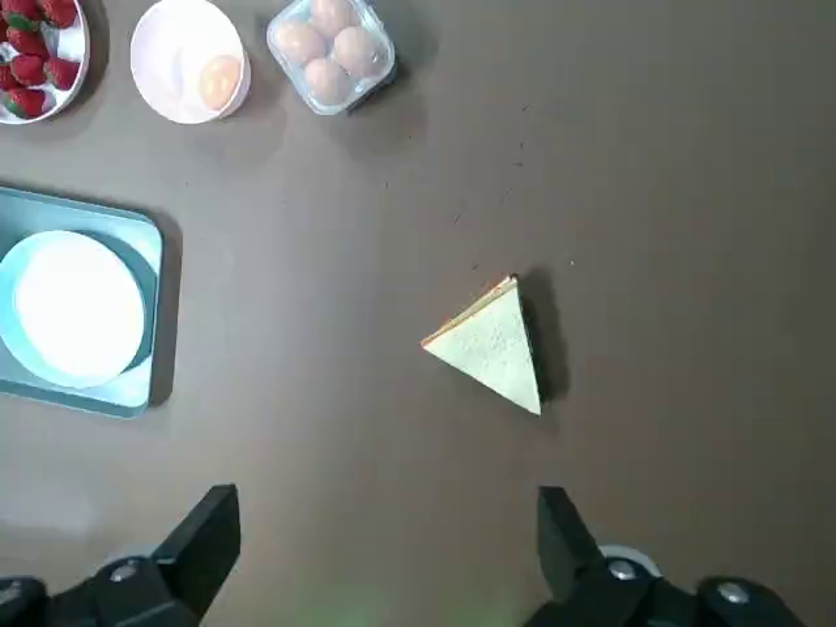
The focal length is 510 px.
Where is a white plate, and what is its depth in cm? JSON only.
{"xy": [180, 33], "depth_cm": 50.4}
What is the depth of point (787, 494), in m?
0.57
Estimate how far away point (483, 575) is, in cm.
63.0
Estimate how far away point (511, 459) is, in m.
0.60
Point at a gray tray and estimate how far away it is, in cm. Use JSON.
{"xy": [128, 234], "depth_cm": 57.6}
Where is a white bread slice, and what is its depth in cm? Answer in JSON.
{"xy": [483, 342], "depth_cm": 52.6}
